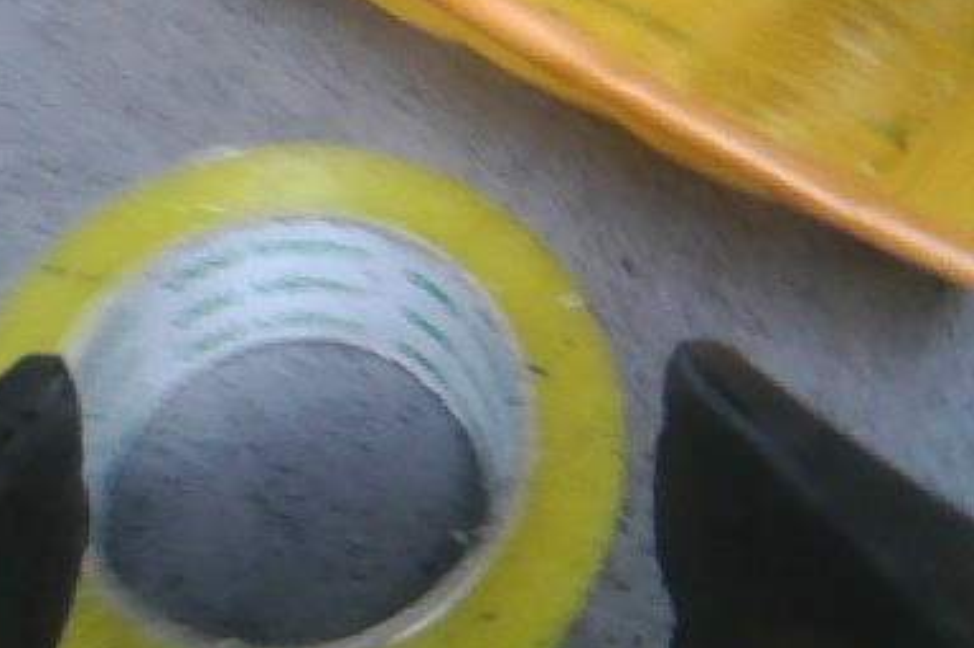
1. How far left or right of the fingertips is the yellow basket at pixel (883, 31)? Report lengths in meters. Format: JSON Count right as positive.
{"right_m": 0.135}
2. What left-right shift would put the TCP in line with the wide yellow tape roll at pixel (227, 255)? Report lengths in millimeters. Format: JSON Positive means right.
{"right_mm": -25}
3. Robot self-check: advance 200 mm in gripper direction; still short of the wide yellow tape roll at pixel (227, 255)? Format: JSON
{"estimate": false}
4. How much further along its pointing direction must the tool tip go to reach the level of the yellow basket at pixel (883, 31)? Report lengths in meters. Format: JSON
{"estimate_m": 0.212}
